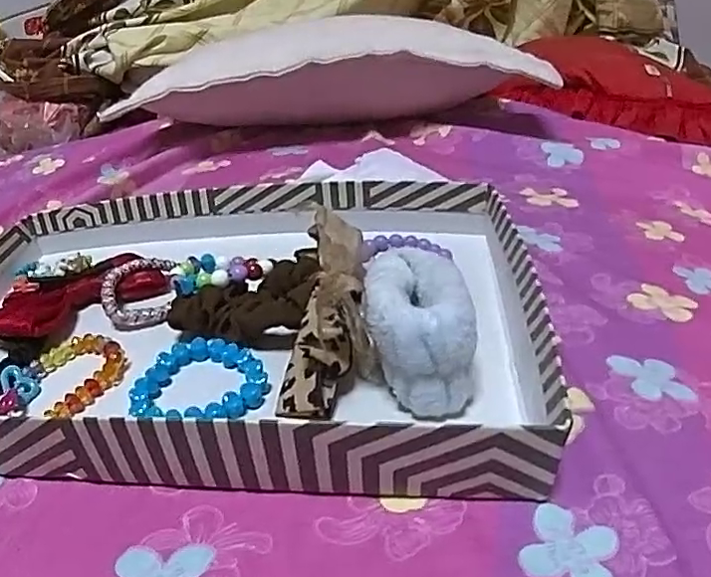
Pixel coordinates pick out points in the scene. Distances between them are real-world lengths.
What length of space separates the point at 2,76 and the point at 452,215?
874 millimetres

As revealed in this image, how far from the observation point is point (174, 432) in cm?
19.9

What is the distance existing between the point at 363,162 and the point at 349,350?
29.2 centimetres

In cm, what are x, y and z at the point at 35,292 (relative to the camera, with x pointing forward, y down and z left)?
(32.4, -0.5, 18.5)

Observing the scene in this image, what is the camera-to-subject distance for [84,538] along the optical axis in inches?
7.69

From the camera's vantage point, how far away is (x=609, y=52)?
71.5 cm

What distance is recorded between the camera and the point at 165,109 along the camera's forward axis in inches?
22.01

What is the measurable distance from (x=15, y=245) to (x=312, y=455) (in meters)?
0.31

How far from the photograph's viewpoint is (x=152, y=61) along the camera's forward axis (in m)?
0.87

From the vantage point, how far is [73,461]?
213 millimetres

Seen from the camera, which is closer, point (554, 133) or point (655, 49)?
point (554, 133)

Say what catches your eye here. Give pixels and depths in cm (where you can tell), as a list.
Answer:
- pale blue fluffy scrunchie (424, 330): 22.3 cm
- blue bead bracelet (200, 380)
- striped shallow box (210, 460): 20.5 cm

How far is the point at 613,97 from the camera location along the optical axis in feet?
2.16

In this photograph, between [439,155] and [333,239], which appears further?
[439,155]

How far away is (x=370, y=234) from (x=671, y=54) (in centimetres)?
91.0

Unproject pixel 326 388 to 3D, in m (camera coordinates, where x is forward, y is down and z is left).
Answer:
(0.248, 0.041, 0.012)

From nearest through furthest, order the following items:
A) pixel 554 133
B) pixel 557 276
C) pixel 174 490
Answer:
pixel 174 490 < pixel 557 276 < pixel 554 133

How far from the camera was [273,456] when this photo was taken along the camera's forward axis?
0.20 m
